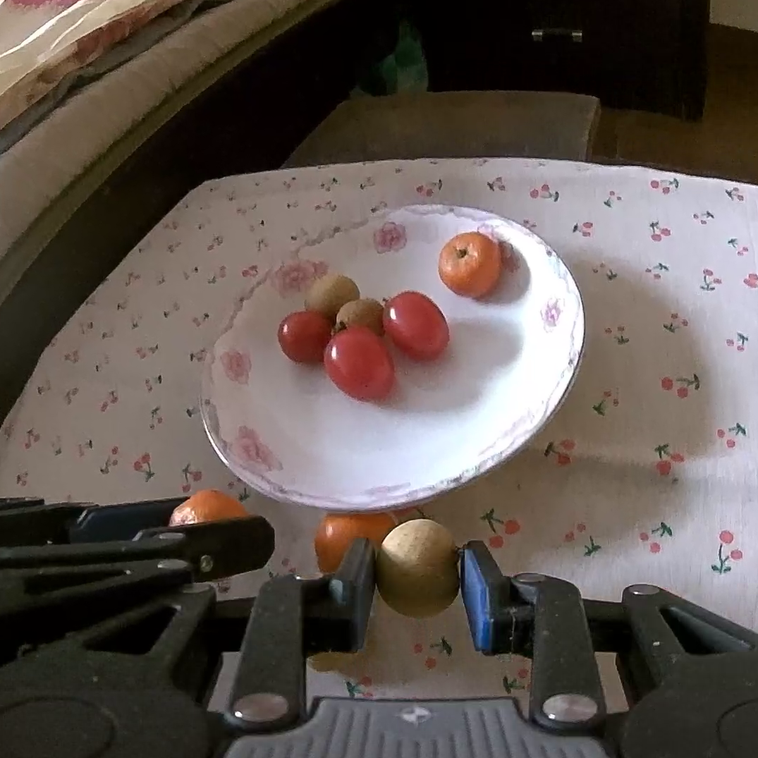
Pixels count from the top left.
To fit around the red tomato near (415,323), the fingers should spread 3.6 cm.
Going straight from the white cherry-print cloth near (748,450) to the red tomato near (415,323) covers 16.3 cm.
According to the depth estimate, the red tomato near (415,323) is 24.0 cm from the camera.
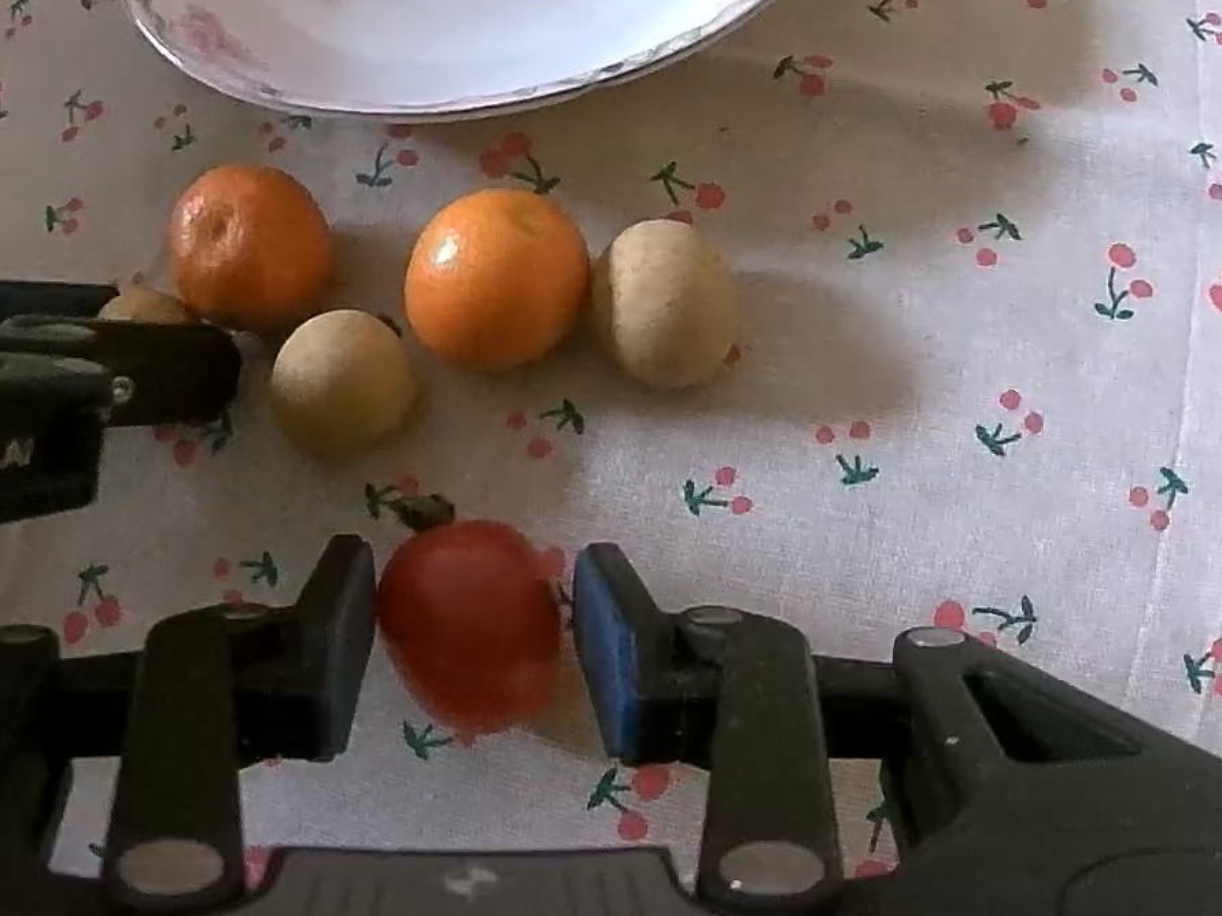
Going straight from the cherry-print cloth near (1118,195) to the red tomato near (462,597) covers 16.3 cm.
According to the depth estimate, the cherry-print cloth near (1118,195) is 18.6 cm from the camera.
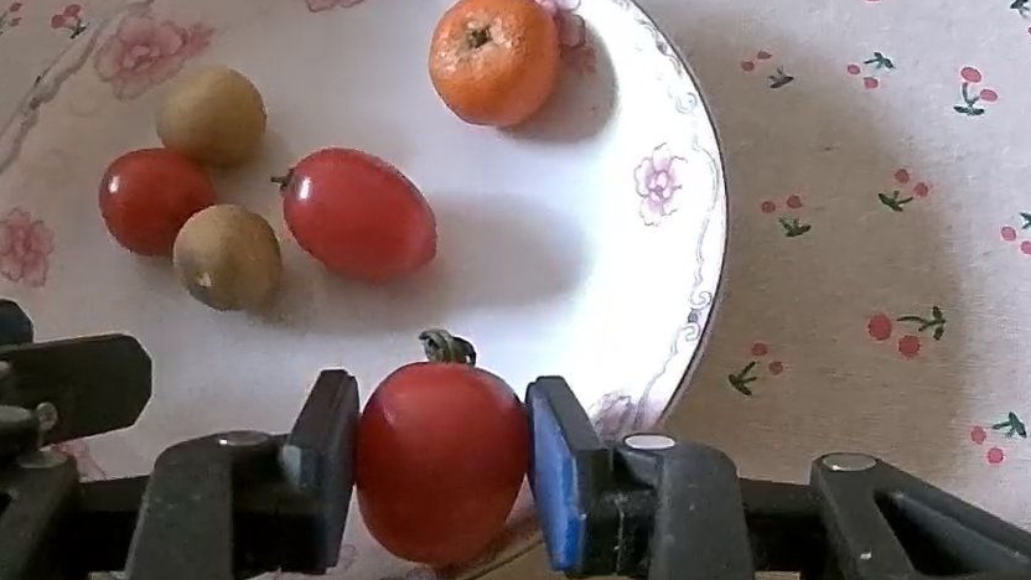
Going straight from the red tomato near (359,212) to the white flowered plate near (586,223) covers 5.4 cm.
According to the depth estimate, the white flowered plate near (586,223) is 21.6 cm from the camera.
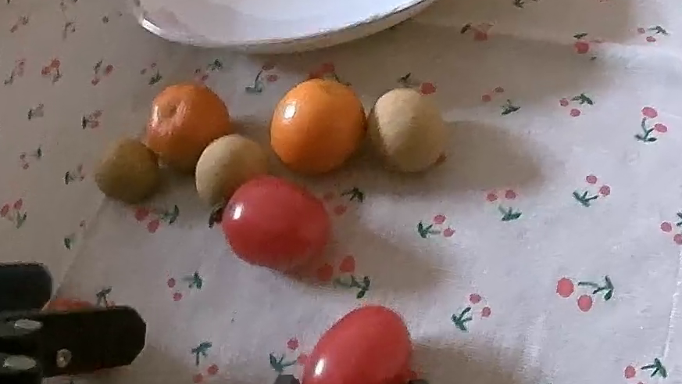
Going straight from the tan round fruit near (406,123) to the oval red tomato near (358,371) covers 9.1 cm.
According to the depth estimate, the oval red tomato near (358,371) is 14.1 cm from the camera.
